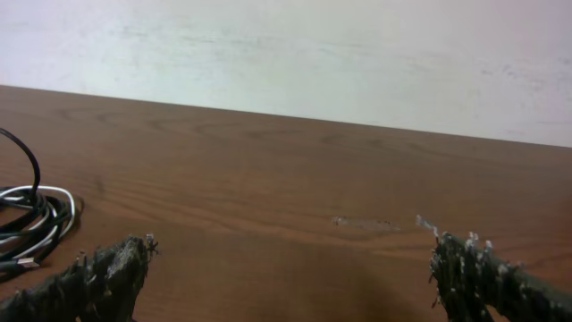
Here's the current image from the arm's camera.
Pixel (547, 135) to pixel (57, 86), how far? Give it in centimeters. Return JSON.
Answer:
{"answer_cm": 104.1}
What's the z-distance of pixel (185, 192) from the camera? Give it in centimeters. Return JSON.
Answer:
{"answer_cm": 37.9}
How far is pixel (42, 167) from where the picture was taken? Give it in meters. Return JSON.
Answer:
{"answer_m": 0.405}
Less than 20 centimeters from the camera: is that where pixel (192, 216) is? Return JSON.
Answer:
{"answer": false}
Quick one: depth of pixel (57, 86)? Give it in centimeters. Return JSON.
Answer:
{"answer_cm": 65.1}
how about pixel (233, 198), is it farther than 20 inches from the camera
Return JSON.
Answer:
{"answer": false}
